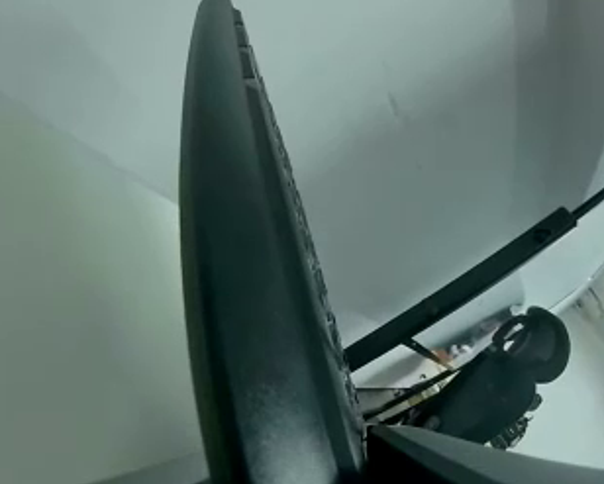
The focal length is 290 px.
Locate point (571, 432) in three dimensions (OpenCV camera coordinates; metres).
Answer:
(3.922, 2.652, 2.729)

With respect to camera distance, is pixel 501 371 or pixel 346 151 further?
pixel 501 371

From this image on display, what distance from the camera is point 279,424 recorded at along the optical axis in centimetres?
5.8

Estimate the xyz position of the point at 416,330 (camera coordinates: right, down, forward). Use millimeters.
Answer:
(163, 124, 389)

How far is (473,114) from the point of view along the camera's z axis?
53.8 cm

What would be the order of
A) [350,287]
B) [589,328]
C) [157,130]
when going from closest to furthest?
[157,130]
[350,287]
[589,328]

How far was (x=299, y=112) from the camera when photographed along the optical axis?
43.8 cm

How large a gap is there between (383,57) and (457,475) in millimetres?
497

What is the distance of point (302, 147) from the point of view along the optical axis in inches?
19.08

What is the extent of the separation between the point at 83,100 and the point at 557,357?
37.52 inches

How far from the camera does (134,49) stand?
0.992 ft

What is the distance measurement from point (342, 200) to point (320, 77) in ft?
0.833

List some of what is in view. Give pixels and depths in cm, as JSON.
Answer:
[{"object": "keyboard", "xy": [259, 345], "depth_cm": 6.7}]

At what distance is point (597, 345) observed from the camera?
3.093 metres

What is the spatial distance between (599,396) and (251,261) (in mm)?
5573

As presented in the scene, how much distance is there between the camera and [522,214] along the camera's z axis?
913 millimetres

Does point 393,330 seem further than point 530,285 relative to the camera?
No

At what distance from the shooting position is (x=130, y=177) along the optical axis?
1.345 ft
